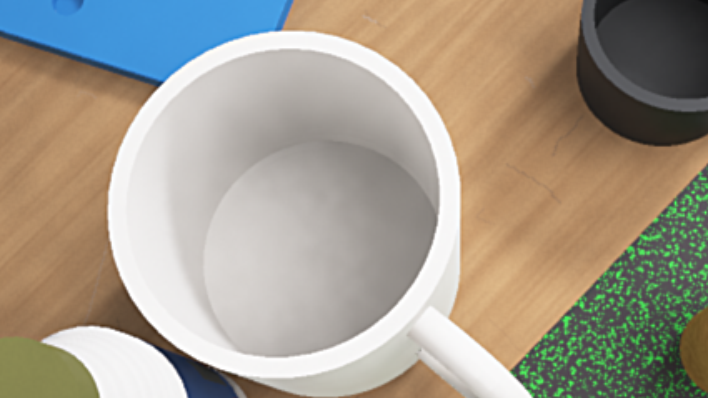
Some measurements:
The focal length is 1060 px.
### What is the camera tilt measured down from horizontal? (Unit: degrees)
roughly 75°

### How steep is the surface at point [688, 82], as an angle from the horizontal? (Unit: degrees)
roughly 0°

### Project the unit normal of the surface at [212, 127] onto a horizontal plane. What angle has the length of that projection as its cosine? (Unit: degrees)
roughly 0°

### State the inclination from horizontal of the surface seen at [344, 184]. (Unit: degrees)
roughly 0°

